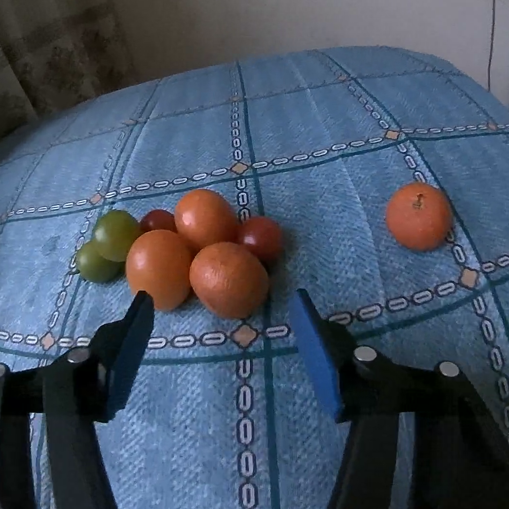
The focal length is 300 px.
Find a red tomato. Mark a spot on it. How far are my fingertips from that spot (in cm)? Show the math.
Where the fingertips would meet: at (224, 302), depth: about 12.9 cm
Red tomato: at (258, 233), depth: about 15.8 cm
Ahead = object depth - fingertip depth = 15.8 - 12.9 = 2.9 cm
Right of the fingertips: about 1.8 cm
Down from the fingertips: about -2.9 cm
Distance = sqrt(ahead^2 + right^2 + down^2) = sqrt(2.9^2 + 1.8^2 + (-2.9)^2) = 4.5 cm
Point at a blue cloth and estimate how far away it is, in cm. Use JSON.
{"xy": [223, 437], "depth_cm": 10.9}
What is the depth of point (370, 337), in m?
0.123
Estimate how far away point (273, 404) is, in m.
0.115
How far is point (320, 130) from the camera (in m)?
0.237
